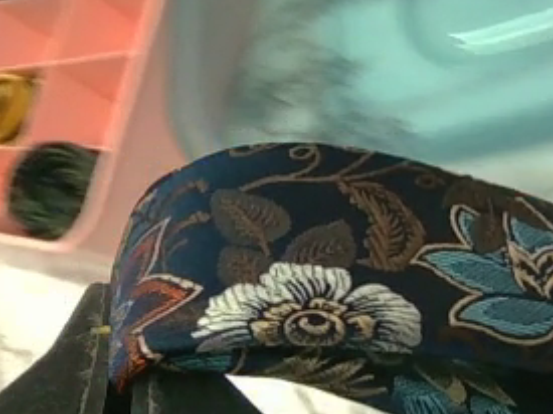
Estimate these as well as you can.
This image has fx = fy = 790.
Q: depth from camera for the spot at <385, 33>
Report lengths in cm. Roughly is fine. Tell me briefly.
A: Looking through the camera, the spot at <385, 33> is about 43 cm away.
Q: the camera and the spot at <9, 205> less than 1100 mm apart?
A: yes
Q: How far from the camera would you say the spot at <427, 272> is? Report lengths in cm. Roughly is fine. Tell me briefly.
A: From where the picture was taken, the spot at <427, 272> is about 11 cm away.
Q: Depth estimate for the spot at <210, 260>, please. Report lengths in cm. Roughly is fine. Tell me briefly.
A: The z-distance from the camera to the spot at <210, 260> is 11 cm.
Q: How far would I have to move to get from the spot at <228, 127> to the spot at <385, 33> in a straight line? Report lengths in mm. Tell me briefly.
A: Straight-line distance, the spot at <228, 127> to the spot at <385, 33>: 109 mm.
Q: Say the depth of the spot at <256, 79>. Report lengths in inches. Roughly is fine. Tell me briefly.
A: Measured from the camera, the spot at <256, 79> is 19 in away.
